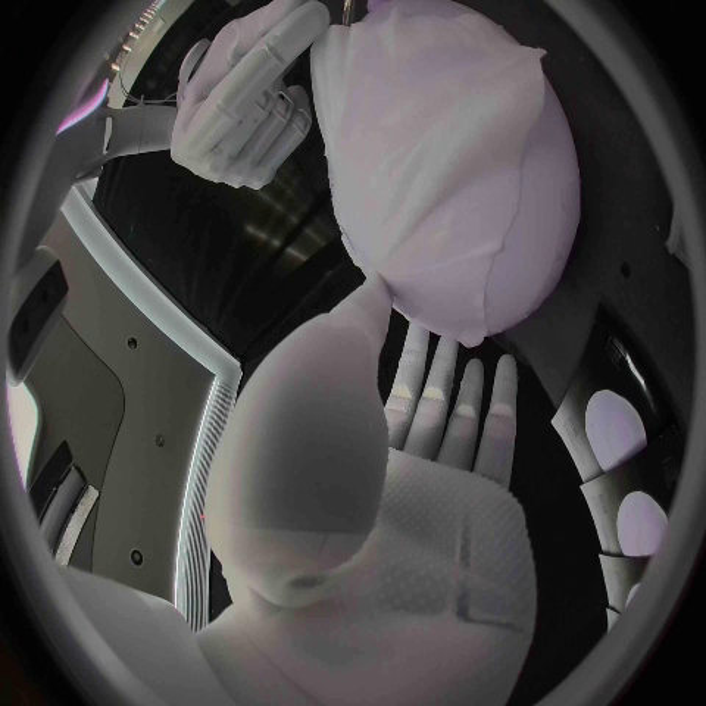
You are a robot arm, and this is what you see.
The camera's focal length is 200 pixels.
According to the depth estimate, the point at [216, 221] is 911 mm from the camera.
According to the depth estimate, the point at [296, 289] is 1292 mm from the camera.
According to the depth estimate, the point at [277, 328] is 1383 mm from the camera.
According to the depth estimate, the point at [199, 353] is 1269 mm from the camera.
